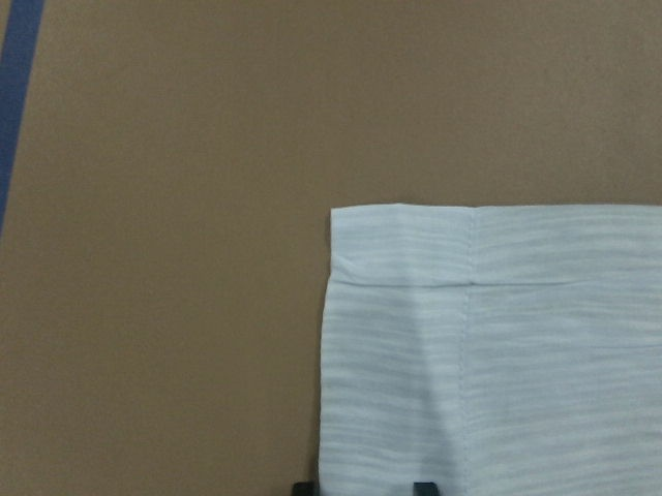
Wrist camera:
Find the depth of the surface at x=648, y=69. Report lengths in cm. A rough figure will do.
Roughly 18 centimetres.
Tell me the distance from the viewpoint to the spot at x=413, y=249. Report lengths in cm. A rough figure will do.
Maybe 16 centimetres.
Along the viewing direction, how far away is the surface at x=154, y=302 (cm)? A rough figure will do.
Close to 15 centimetres.
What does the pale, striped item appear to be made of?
It appears to be made of thin woven fabric.
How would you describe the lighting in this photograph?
The lighting is rather dim and subdued.
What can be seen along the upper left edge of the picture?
A dark blue strip runs along the upper left edge.
